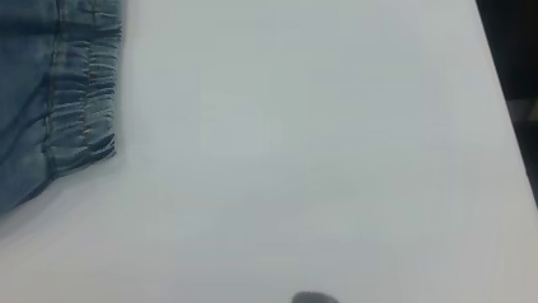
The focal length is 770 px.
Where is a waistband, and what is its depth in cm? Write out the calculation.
Position in the image: (80, 140)
Edges: (57, 35), (118, 41)
Size in the image = √((118 - 57)² + (41 - 35)²) = 61 px
Actual size ≈ 3.9 cm
Distance from the camera = focal length × actual size / size in the image = 770 × 3.9 / 61 = 49.2 cm
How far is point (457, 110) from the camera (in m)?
0.470
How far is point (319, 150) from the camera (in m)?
0.460
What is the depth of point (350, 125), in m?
0.469
